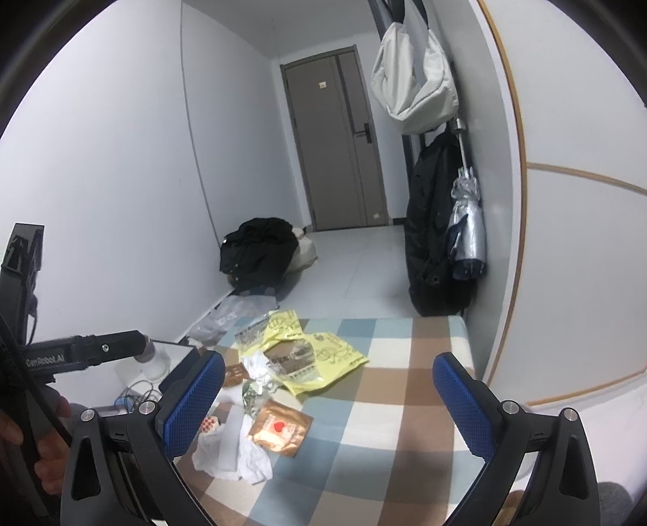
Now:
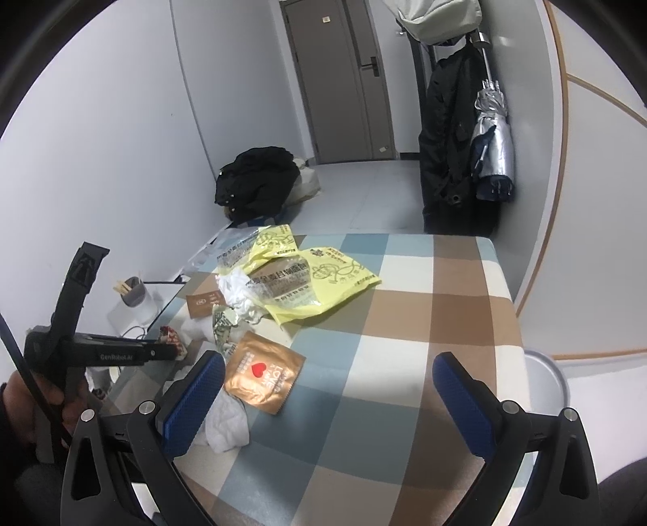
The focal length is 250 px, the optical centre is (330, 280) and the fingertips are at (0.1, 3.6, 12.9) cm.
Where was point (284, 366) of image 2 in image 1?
[297, 424]
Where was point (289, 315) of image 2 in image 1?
[300, 388]
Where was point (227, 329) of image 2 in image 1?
[253, 397]
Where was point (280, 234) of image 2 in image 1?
[288, 319]
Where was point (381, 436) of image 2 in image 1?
[368, 469]
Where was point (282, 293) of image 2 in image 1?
[294, 371]
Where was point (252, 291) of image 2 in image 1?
[270, 369]
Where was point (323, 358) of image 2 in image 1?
[326, 418]
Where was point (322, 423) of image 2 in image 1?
[327, 461]
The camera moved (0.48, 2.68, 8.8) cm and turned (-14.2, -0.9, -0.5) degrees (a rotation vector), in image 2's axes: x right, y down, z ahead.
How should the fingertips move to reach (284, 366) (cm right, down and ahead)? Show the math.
Match in image 1: (297, 424)
Lens distortion: too large to triangulate
Depth by eye ≈ 20.6 cm
Right of the camera ≈ -4.0 cm
Down from the camera ≈ 7.5 cm
Offset = (right, down, depth) − fingertips = (-4.0, 7.5, 20.6) − (0.1, 3.6, 12.9) = (-4.1, 3.9, 7.7) cm
Between the fingers? no
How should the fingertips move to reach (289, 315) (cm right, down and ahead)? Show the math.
Match in image 1: (300, 388)
Lens distortion: too large to triangulate
Depth by eye ≈ 21.6 cm
Right of the camera = (x − centre x) × depth ÷ focal length = (289 − 330) × 21.6 ÷ 250 = -3.5 cm
Down from the camera = (y − centre y) × depth ÷ focal length = (315 − 280) × 21.6 ÷ 250 = 3.0 cm
Offset = (right, down, depth) − fingertips = (-3.5, 3.0, 21.6) − (0.1, 3.6, 12.9) = (-3.6, -0.6, 8.7) cm
Between the fingers? no
